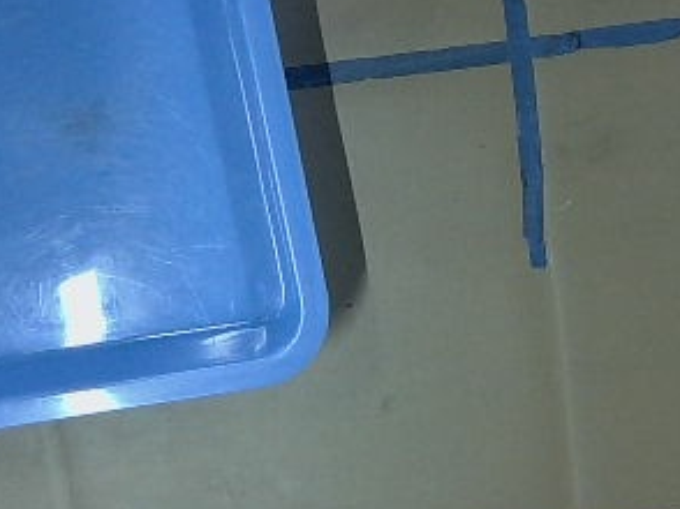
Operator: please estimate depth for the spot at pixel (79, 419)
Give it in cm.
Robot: 54.7 cm
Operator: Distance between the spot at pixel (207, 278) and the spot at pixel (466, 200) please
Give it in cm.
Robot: 12.8 cm
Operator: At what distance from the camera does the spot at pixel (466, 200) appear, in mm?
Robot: 494 mm
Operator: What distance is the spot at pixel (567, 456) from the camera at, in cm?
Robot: 51.8 cm
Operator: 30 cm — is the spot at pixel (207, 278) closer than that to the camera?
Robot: no
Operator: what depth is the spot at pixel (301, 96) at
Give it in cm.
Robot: 49.2 cm
